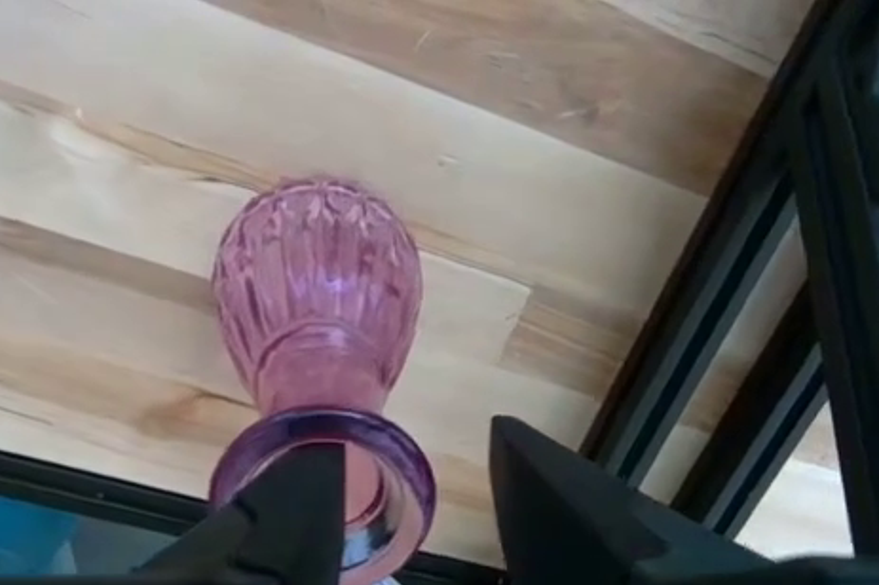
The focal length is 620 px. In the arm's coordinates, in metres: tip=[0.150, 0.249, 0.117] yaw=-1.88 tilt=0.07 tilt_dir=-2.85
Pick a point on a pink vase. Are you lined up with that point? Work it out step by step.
Pink vase: pixel (317, 264)
Where the gripper would land: (422, 443)
Gap right in the image ≈ -0.020 m
Gap up in the image ≈ 0.014 m
Image right, in the arm's axes = (cos(yaw), sin(yaw)) = (cos(-1.88), sin(-1.88)) = (-0.304, -0.953)
Image up, in the arm's axes = (-sin(yaw), cos(yaw)) = (0.953, -0.304)
Move = gap right * image right + gap up * image up = -0.020 * (-0.304, -0.953) + 0.014 * (0.953, -0.304) = (0.019, 0.015) m
New position = tip + move = (0.150, 0.249) + (0.019, 0.015) = (0.169, 0.264) m
Distance to move = sqrt(0.019^2 + 0.015^2) = 0.024 m
Lined up (within 0.02 m)? 0.024 >= 0.02, so no
